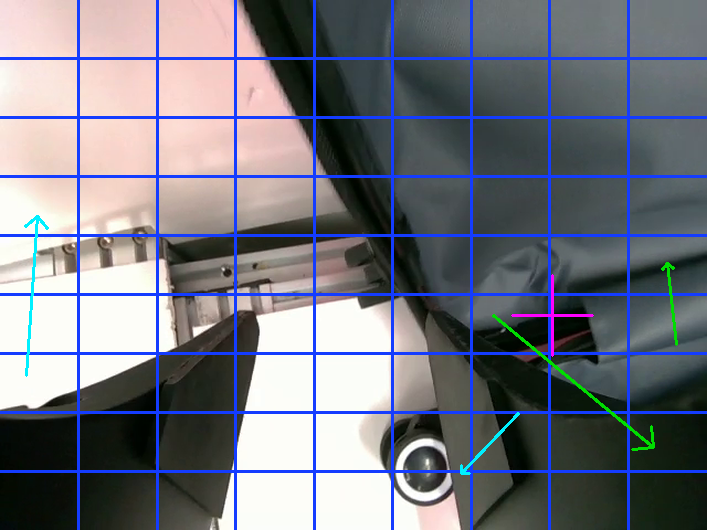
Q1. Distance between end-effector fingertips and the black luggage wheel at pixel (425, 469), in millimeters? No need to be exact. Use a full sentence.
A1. The straight-line distance between the gripper tips and the black luggage wheel at pixel (425, 469) is 229 mm.

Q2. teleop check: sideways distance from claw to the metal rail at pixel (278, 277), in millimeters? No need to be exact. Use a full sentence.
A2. The sideways correction needed to align the end effector with the metal rail at pixel (278, 277) is 71 mm left.

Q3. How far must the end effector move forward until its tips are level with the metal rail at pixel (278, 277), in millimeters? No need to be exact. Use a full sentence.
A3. Looking down the gripper's axis, the fingertips are behind the metal rail at pixel (278, 277) by 181 mm.

